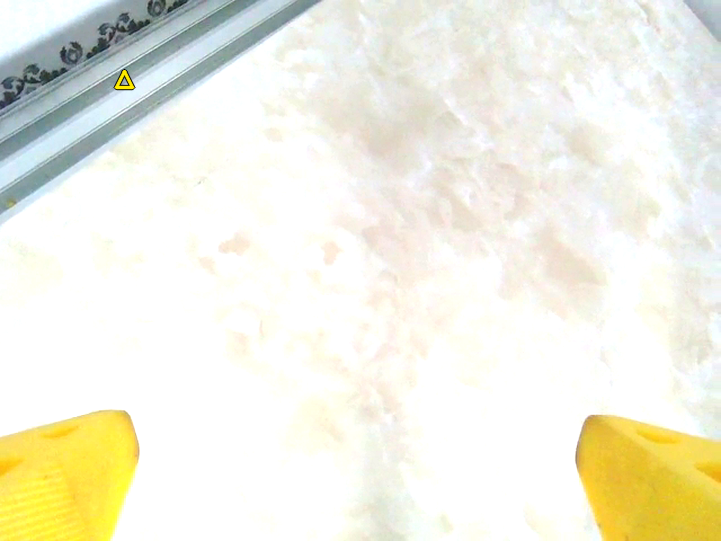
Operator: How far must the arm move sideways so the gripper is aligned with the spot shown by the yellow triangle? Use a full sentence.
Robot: Laterally, the spot shown by the yellow triangle lies away from the gripper tips by 118 mm to the left.
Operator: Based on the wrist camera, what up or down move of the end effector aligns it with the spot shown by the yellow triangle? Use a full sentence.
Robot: The up/down move of the end effector in its own frame that lines it up with the spot shown by the yellow triangle is 63 mm up.
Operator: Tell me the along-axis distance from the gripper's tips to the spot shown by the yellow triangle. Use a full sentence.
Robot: The approach-axis offset between the TCP and the spot shown by the yellow triangle is 174 mm.
